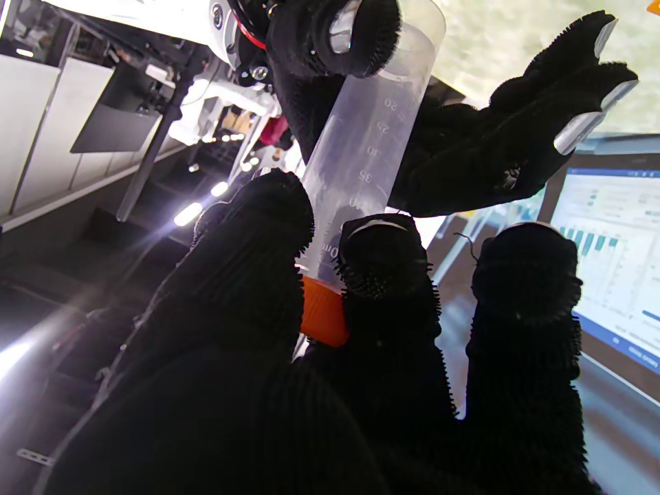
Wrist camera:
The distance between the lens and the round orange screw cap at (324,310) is 12 centimetres.
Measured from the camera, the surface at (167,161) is 467 centimetres away.
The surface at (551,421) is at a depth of 9 centimetres.
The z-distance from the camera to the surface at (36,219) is 360 centimetres.
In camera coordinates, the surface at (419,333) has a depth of 11 centimetres.
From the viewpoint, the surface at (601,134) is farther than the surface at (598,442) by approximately 20 centimetres.
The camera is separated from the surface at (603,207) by 68 centimetres.
